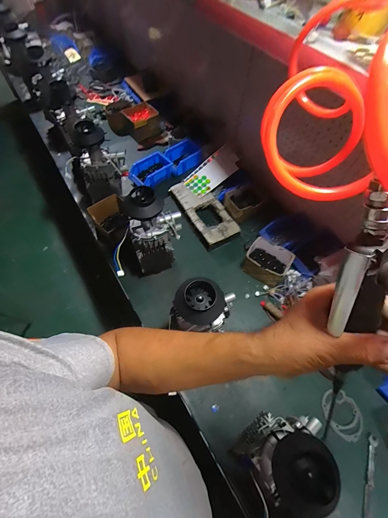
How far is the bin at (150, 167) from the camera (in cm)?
114.6
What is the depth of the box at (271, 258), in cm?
90.2
